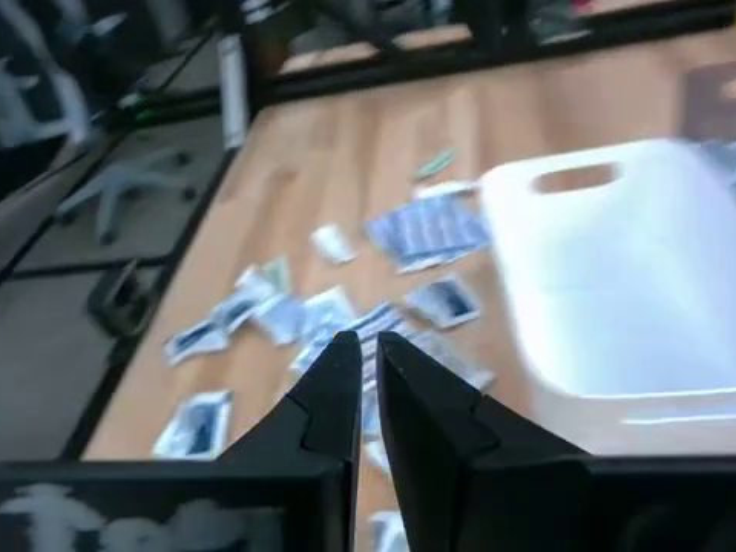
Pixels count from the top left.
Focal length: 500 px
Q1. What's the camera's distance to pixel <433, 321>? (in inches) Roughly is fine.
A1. 15 inches, roughly.

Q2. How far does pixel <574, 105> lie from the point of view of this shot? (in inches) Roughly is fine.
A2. I'd estimate 22 inches.

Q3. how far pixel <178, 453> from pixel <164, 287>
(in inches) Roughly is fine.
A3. Straight line: 7 inches.

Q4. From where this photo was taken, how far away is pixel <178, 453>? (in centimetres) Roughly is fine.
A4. Close to 33 centimetres.

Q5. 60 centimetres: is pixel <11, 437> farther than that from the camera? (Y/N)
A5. Y.

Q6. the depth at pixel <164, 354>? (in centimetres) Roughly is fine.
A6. 40 centimetres from the camera.

